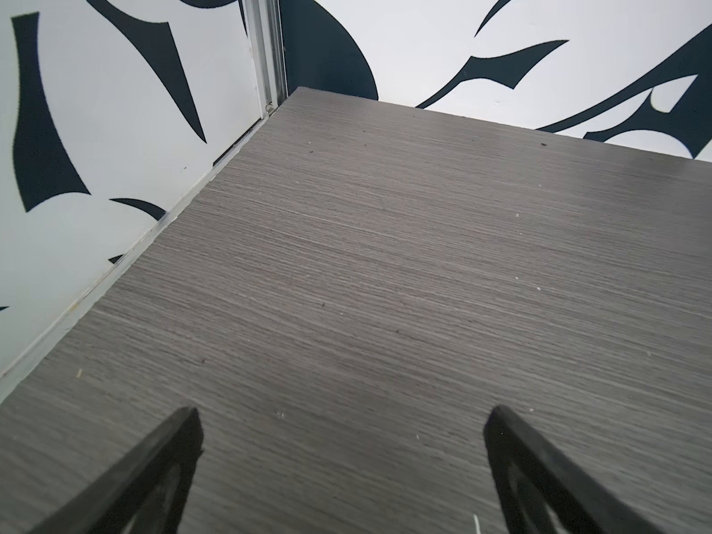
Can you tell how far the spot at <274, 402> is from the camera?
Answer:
Close to 16.2 cm.
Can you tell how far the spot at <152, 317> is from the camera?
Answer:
Close to 18.6 cm.
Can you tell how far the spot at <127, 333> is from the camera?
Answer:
Close to 17.9 cm.
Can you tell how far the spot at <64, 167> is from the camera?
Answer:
Close to 21.0 cm.
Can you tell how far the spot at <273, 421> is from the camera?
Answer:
Close to 15.6 cm.
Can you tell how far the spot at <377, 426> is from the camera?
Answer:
Close to 15.9 cm.
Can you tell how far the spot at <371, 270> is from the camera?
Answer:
The depth is 22.2 cm.
